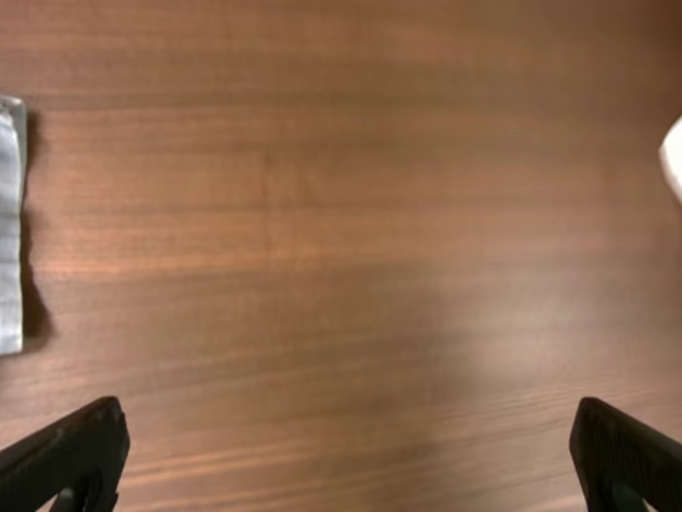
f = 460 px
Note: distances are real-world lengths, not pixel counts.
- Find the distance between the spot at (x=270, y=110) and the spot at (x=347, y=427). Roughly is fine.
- about 27 cm
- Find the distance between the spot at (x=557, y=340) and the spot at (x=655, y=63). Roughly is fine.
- about 38 cm
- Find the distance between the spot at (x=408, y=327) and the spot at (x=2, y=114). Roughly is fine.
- about 34 cm
